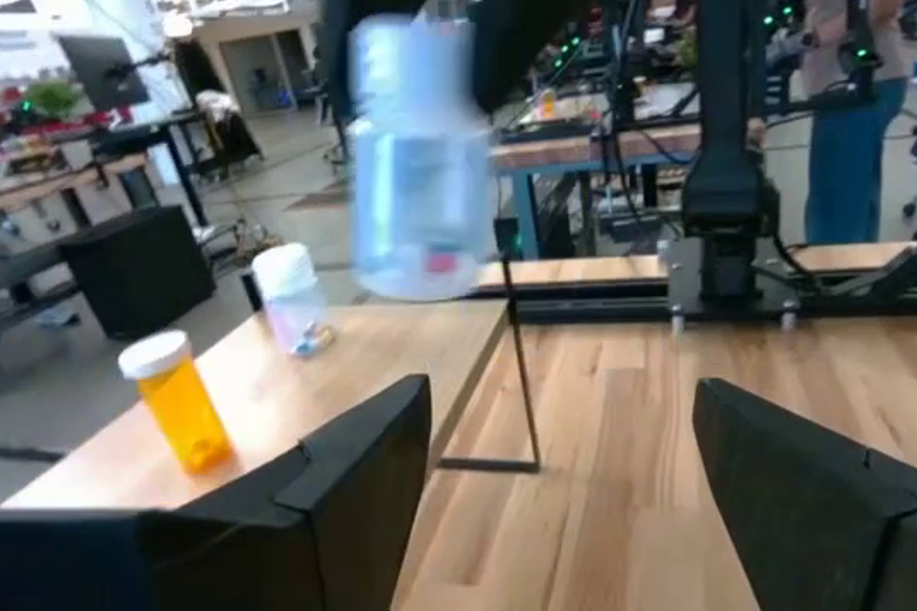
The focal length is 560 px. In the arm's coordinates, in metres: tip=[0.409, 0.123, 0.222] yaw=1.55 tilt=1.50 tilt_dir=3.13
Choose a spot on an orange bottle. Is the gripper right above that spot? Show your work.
Orange bottle: at (180, 397)
Spot straight below the gripper: below the image
Offset right in the image ≈ -0.168 m
Offset up in the image ≈ 0.111 m
Image right, in the arm's axes = (cos(yaw), sin(yaw)) = (cos(1.55), sin(1.55)) = (0.021, 1.000)
Image up, in the arm's axes = (-sin(yaw), cos(yaw)) = (-1.000, 0.021)
Move = offset right * image right + offset up * image up = -0.168 * (0.021, 1.000) + 0.111 * (-1.000, 0.021) = (-0.115, -0.166) m
Target = tip + move = (0.409, 0.123) + (-0.115, -0.166) = (0.294, -0.043) m
Length of the move = sqrt((-0.115)^2 + (-0.166)^2) = 0.202 m
Lined up (within 0.02 m)? 0.202 >= 0.02, so no
